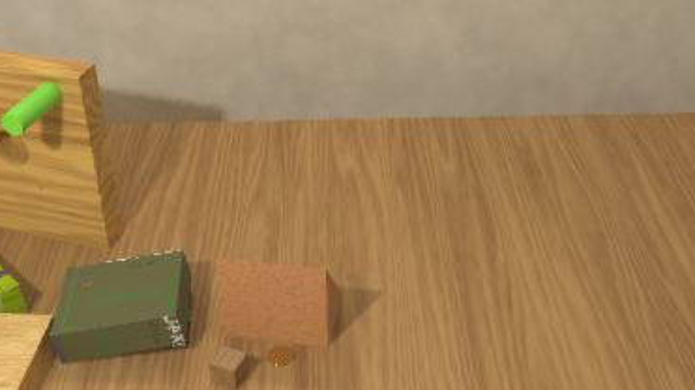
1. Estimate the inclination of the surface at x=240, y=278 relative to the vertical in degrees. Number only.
0
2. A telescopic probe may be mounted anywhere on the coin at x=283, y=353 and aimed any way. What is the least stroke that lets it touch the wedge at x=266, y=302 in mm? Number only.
7
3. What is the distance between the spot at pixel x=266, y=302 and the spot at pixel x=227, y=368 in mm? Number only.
73
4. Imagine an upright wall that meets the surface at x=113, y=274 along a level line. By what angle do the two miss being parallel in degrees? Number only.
81
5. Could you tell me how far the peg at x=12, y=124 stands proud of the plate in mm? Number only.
68
